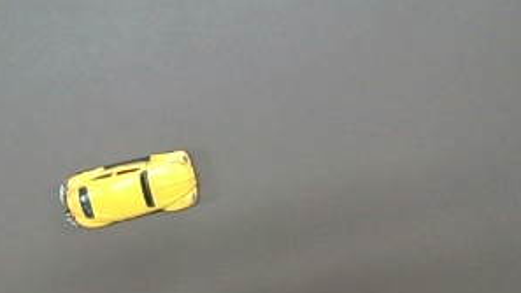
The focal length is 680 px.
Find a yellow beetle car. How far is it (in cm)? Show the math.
Pixel: (100, 197)
Edge pixels: (63, 204), (195, 176)
Size in pixels = sqrt((195 - 63)^2 + (204 - 176)^2) = 135 px
Real size: about 10.8 cm
Distance = focal length * real size / size in pixels = 680 * 10.8 / 135 = 54.4 cm
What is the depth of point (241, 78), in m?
0.551
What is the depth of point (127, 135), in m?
0.558
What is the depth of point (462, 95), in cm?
55.5
